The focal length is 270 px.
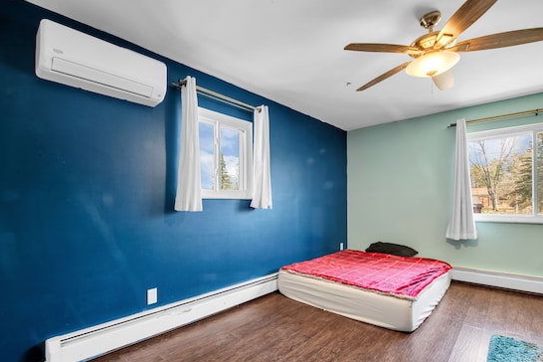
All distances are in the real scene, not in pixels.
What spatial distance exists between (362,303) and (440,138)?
2852mm

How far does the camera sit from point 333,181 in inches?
183

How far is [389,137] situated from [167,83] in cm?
355

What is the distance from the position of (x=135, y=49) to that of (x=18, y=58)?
807mm

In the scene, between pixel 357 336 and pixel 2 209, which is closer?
pixel 2 209

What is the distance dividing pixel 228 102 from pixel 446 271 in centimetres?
327

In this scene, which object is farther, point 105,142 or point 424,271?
point 424,271

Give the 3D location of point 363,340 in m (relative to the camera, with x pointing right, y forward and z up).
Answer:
(0.74, 2.17, -1.30)

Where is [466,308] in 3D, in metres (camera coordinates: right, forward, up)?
(2.01, 2.81, -1.32)

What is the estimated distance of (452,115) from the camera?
401 cm

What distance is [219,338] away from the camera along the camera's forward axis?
2.16m

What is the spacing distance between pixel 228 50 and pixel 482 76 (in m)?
2.63

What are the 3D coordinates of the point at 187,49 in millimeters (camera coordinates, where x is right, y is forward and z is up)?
(-723, 2361, 1123)

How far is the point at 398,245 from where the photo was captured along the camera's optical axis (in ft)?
14.1

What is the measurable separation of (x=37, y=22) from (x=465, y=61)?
11.4 ft

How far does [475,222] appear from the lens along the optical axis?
3.73 m

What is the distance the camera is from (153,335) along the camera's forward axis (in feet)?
7.05

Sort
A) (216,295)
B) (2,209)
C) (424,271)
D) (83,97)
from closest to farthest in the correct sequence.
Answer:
(2,209) < (83,97) < (216,295) < (424,271)

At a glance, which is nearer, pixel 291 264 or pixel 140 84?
pixel 140 84

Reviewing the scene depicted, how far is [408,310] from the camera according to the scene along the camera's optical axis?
7.48 feet

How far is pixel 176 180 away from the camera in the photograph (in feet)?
8.12

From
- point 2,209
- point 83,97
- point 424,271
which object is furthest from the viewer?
point 424,271

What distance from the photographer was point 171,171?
8.02 ft
